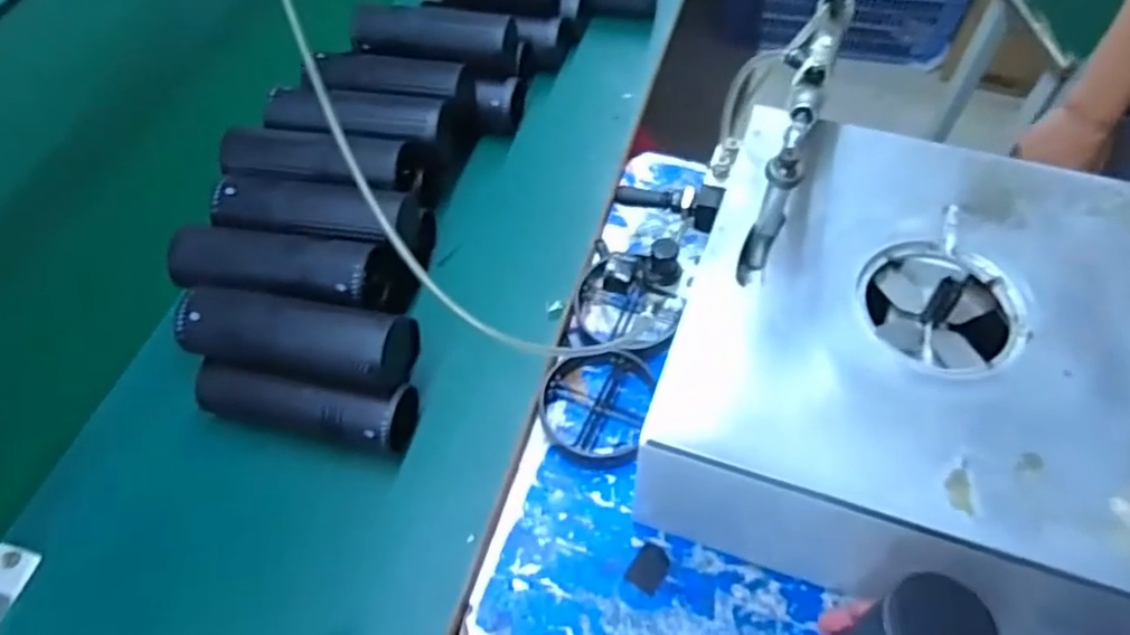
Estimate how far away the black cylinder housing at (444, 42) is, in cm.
72.4
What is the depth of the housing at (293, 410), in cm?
55.2
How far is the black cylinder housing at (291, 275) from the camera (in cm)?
56.6
